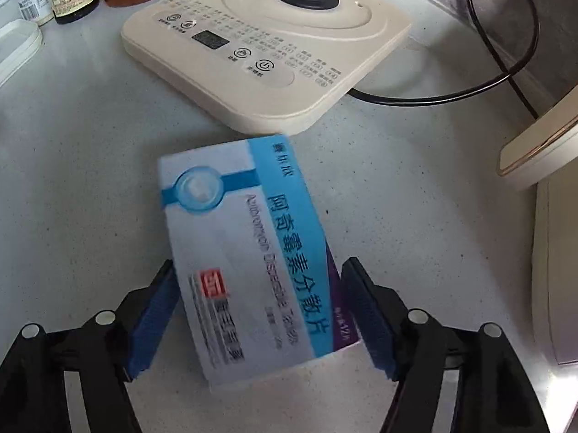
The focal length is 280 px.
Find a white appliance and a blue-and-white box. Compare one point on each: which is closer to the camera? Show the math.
White appliance: at (266, 46), depth ≈ 16.1 cm
Blue-and-white box: at (258, 276), depth ≈ 10.6 cm
Comparison: 10.6 < 16.1
Answer: blue-and-white box
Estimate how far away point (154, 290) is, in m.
0.09
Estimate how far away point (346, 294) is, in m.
0.10
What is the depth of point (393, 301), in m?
0.08
